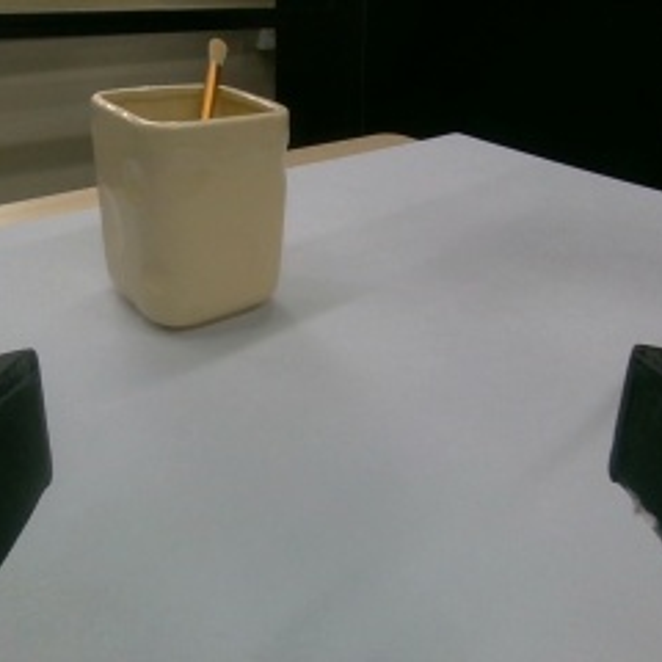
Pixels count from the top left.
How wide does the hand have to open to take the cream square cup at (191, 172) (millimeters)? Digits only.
96
